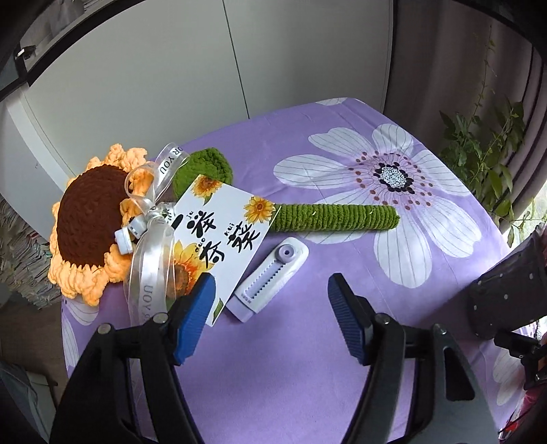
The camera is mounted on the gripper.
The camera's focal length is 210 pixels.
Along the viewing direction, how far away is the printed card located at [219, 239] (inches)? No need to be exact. 6 in.
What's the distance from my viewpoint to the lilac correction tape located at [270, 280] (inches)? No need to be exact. 6 in.
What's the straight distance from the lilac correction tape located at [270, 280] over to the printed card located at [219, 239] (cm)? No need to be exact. 5 cm.
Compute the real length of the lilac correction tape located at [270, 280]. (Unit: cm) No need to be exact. 8 cm.
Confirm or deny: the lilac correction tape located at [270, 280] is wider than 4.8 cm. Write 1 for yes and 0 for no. 0
